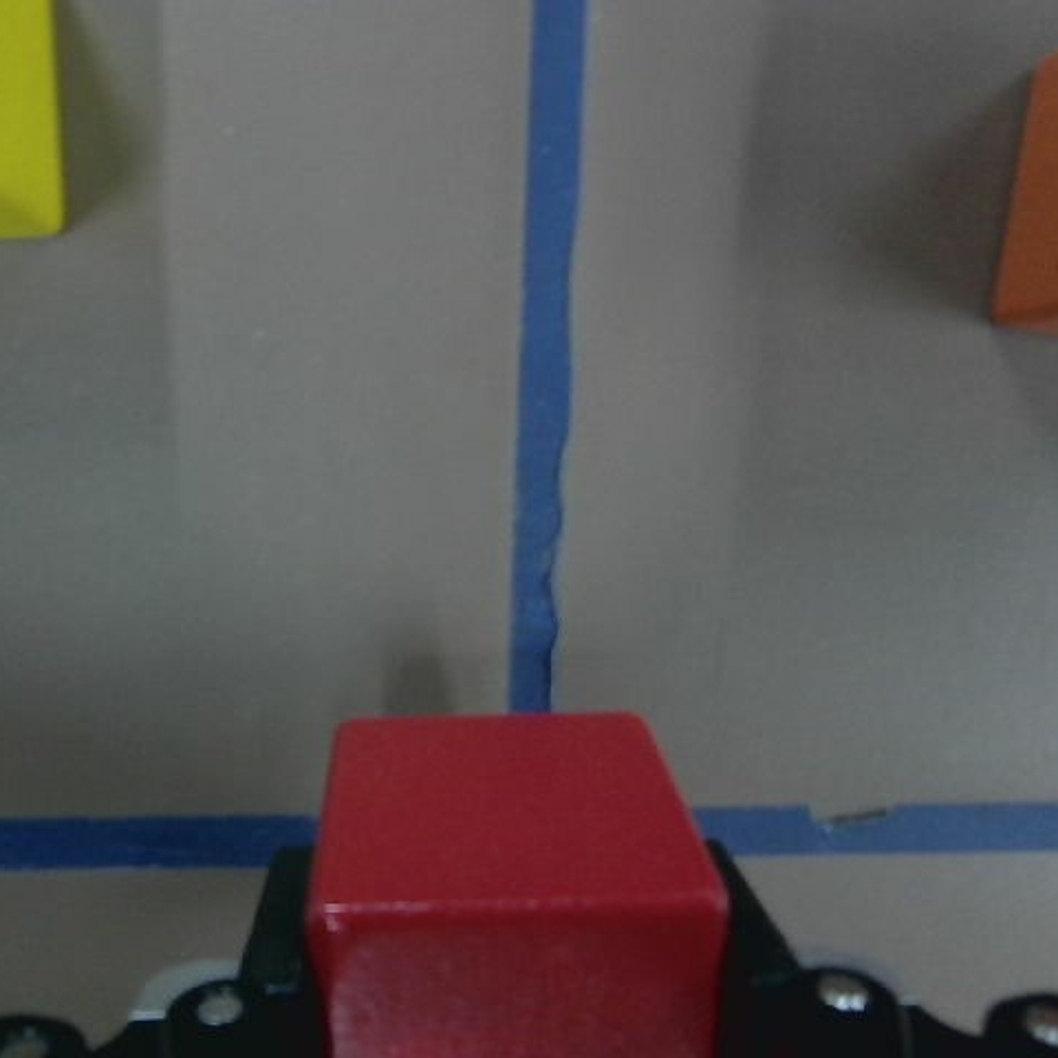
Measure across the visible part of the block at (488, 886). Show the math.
Actual size ≈ 5.1 cm
Edge pixels: (311, 886), (721, 886)
Size in pixels = 721 − 311 = 410 px
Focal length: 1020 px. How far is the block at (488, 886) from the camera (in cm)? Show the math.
Distance = focal length × actual size / size in pixels = 1020 × 5.1 / 410 = 12.7 cm
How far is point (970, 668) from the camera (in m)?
0.198
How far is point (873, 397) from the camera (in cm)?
19.1
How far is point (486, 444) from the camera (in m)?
0.188
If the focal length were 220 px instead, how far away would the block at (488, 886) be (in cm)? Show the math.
Distance = focal length × actual size / size in pixels = 220 × 5.1 / 410 = 2.7 cm
